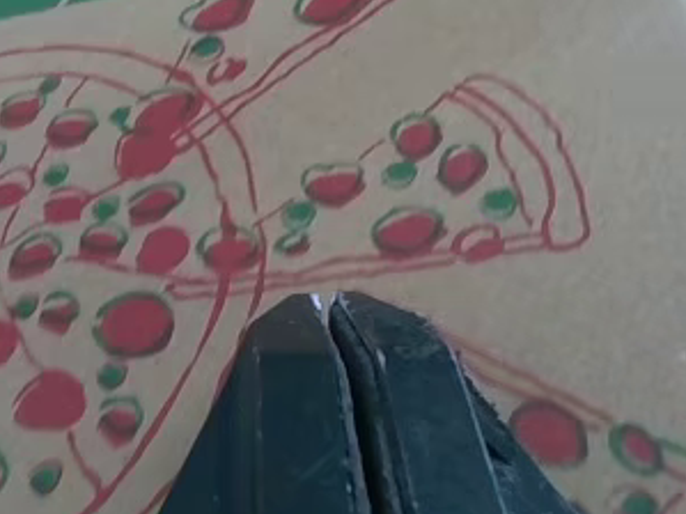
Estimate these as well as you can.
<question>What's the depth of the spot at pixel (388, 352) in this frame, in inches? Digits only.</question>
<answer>3.3</answer>
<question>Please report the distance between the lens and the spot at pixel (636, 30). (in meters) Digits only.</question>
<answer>0.131</answer>
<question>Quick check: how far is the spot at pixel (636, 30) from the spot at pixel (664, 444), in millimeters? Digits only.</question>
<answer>64</answer>
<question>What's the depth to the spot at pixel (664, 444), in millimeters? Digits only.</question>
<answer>94</answer>
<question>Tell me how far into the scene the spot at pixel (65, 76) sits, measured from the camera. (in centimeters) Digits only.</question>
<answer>15.3</answer>
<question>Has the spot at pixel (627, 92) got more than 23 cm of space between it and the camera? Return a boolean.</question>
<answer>False</answer>
